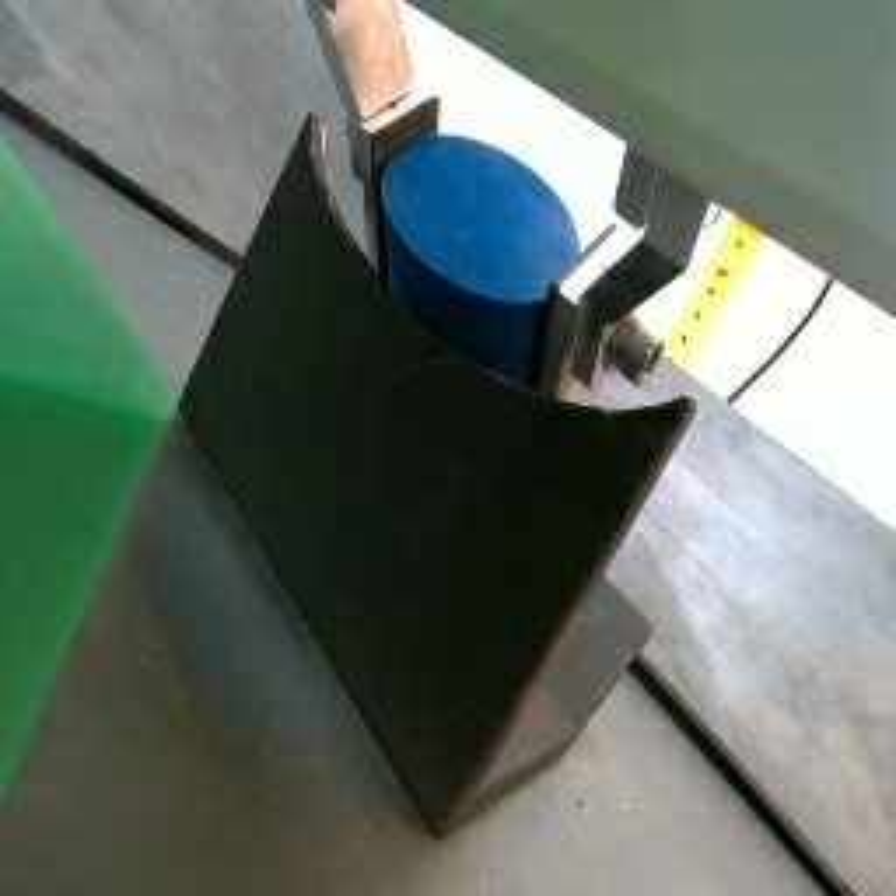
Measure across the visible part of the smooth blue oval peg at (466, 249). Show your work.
True size ~ 4.4 cm
Edge pixels: (438, 332), (502, 150)
Size in pixels = sqrt((502 - 438)**2 + (332 - 150)**2) = 193 px
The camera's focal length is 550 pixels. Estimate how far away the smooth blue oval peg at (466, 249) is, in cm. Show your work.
Depth = focal length * true size / size in pixels = 550 * 4.4 / 193 = 12.5 cm
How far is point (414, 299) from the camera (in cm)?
11.8
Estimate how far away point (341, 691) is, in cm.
11.6
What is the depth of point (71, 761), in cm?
6.7
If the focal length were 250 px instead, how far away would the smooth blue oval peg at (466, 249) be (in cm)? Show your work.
Depth = focal length * true size / size in pixels = 250 * 4.4 / 193 = 5.7 cm
